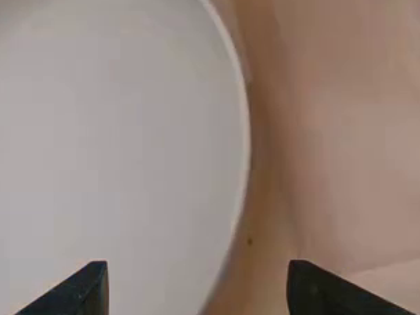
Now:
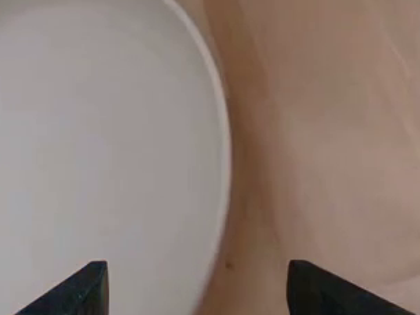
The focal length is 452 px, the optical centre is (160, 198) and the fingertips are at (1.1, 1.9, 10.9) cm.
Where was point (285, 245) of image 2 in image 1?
[302, 222]
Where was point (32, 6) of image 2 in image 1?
out of view
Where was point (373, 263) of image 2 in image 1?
[388, 240]
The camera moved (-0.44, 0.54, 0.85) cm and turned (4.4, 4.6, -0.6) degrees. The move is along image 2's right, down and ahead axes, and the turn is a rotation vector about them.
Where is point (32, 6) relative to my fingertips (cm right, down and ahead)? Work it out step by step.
In image 1: out of view, so can't triangulate
Depth ≈ 19.8 cm
Right of the camera = (x − centre x) × depth ÷ focal length = (32 − 160) × 19.8 ÷ 452 = -5.6 cm
Down from the camera = (y − centre y) × depth ÷ focal length = (6 − 198) × 19.8 ÷ 452 = -8.4 cm
Offset = (right, down, depth) − fingertips = (-5.6, -8.4, 19.8) − (1.1, 1.9, 10.9) = (-6.7, -10.3, 8.9) cm
Is that point where the fingertips would close? no
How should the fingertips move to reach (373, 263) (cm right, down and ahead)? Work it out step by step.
In image 1: (388, 240)
Lens distortion: small
Without the rotation = (388, 240) rotated by (-4.4, -4.6, 0.6) degrees = (346, 275)
Disparity in x = 346 − 373 = -27 px
Pixels from centre = 346 − 160 = 186 px
Depth = (focal length × move right − pixels from centre × move ahead) ÷ disparity = (452 × (-0.44) − 186 × 0.85) ÷ (-27) = (-198.88 − 158.1) ÷ (-27) = -356.98 ÷ (-27) = 13.2 cm
Right of the camera = (x − centre x) × depth ÷ focal length = (373 − 160) × 13.2 ÷ 452 = 6.2 cm
Down from the camera = (y − centre y) × depth ÷ focal length = (263 − 198) × 13.2 ÷ 452 = 1.9 cm
Offset = (right, down, depth) − fingertips = (6.2, 1.9, 13.2) − (1.1, 1.9, 10.9) = (5.1, 0.0, 2.3) cm
Is that point where the fingertips would close? no
